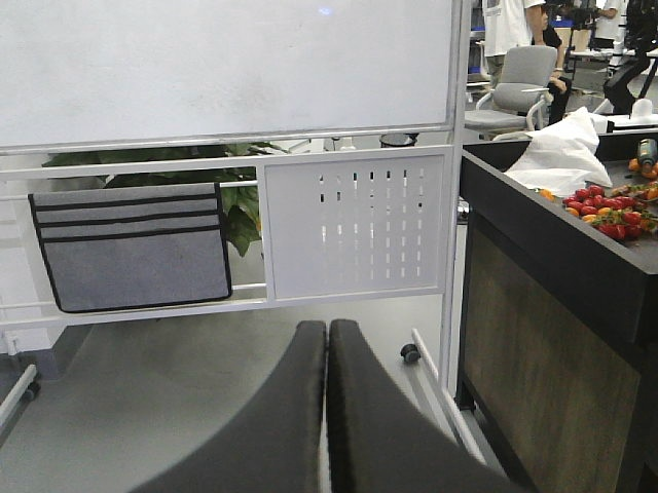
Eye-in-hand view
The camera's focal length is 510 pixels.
Query: the grey striped pouch, width
Answer in cm. Leave out the unit.
Result: 40.1
Query: What's the camera depth reading for the grey striped pouch? Answer in cm. Leave out the unit.
Result: 115.8
Query: How far does the whiteboard lie from the point of view of this shot? Answer in cm. Leave out the unit.
Result: 103.2
